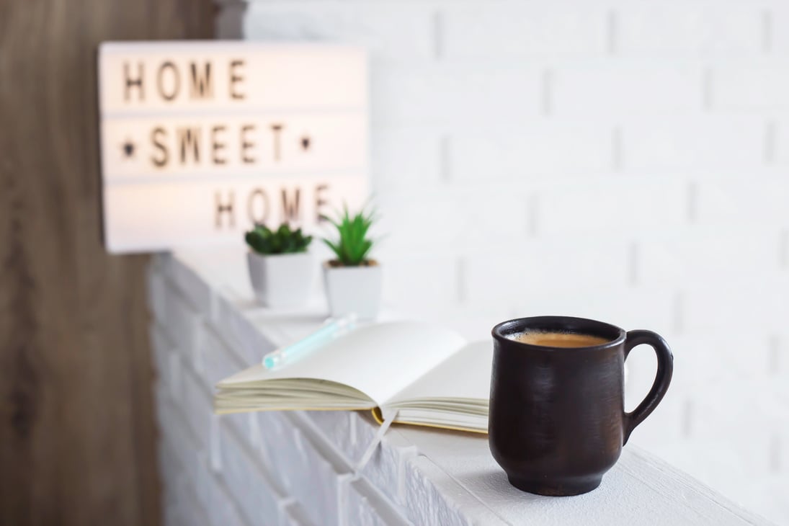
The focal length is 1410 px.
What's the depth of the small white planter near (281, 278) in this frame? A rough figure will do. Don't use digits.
One hundred thirty-two centimetres.
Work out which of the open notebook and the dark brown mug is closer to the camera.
The dark brown mug.
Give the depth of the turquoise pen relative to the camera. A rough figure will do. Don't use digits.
One hundred fourteen centimetres.
